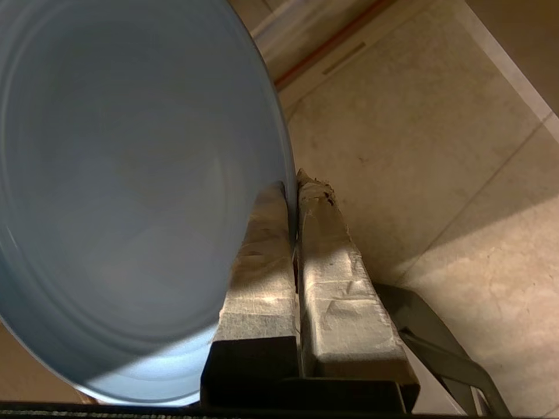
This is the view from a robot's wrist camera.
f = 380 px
<question>What depth would a depth sensor at the camera report for the spot at <456, 235>? Roughly is fine. Don't use digits.</question>
<answer>Six hundred thirty-eight millimetres.</answer>
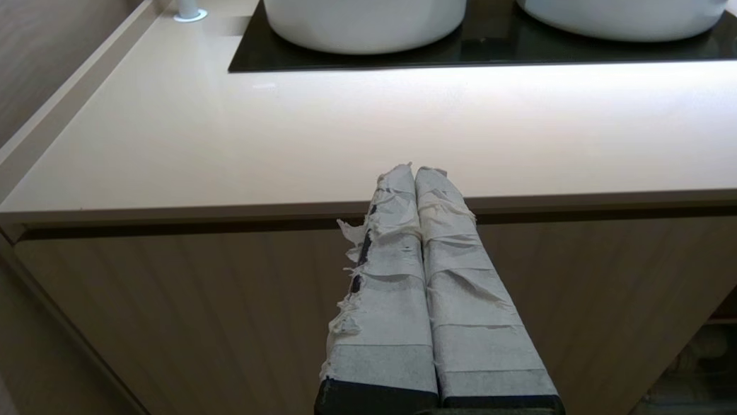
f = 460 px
<question>What depth would a depth sensor at the camera report for the spot at <257, 256>? Roughly is fine. Don't use digits.</question>
<answer>Four hundred seventy-nine millimetres.</answer>
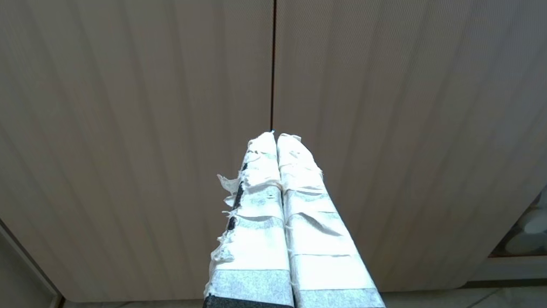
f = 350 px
<question>What depth would a depth sensor at the camera report for the spot at <414, 294>? Roughly is fine. Don't use digits.</question>
<answer>Eight hundred six millimetres.</answer>
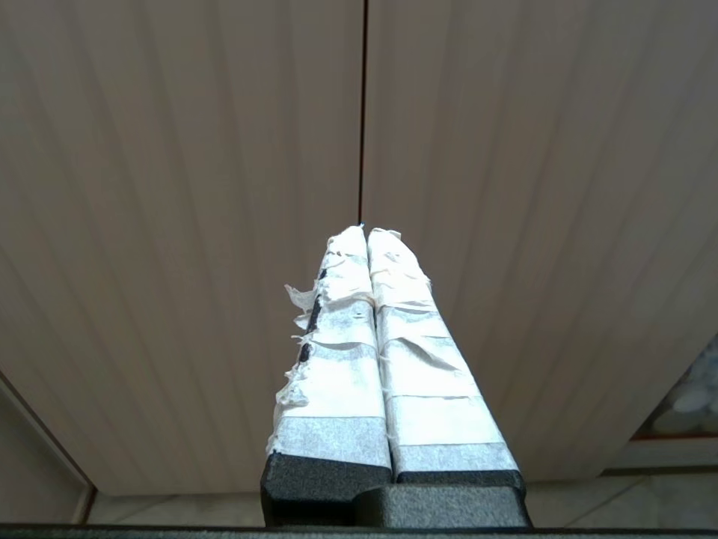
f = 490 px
<question>What depth would a depth sensor at the camera report for the spot at <209, 403>? Roughly is fine. Don't use digits.</question>
<answer>Five hundred eighty-six millimetres.</answer>
